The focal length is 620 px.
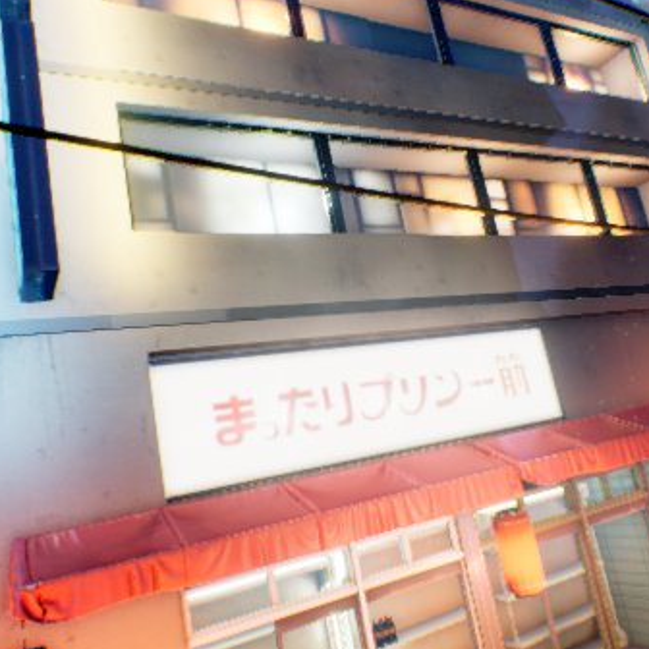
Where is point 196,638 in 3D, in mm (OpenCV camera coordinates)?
(-1271, 3132, 6242)

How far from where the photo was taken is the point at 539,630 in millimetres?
9716

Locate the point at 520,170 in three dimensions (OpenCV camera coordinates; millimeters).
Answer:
(3675, -2870, 11385)

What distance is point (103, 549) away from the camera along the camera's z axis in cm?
558

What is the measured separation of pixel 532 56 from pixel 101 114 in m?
9.61

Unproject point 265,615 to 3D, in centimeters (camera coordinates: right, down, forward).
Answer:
(-61, 308, 659)

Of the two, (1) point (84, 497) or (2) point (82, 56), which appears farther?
(2) point (82, 56)

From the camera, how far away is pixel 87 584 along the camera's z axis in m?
4.98

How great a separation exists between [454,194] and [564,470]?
529 cm

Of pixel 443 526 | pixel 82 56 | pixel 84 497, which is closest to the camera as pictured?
pixel 84 497

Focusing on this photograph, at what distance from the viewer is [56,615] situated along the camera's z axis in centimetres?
482

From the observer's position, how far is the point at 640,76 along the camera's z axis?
1315cm

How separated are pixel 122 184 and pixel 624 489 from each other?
29.4 ft

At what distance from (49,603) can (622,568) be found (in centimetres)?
914

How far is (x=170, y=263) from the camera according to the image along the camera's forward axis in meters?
7.05

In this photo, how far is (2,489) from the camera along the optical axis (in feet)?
18.9

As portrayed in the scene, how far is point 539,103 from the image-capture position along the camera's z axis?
10911mm

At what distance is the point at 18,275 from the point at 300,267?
313 cm

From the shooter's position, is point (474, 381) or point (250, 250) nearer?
point (250, 250)

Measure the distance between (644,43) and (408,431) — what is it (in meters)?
10.8

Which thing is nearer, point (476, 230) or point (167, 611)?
point (167, 611)

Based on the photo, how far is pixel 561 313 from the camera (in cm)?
966

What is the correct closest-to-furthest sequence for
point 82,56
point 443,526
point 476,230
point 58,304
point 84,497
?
1. point 84,497
2. point 58,304
3. point 82,56
4. point 443,526
5. point 476,230
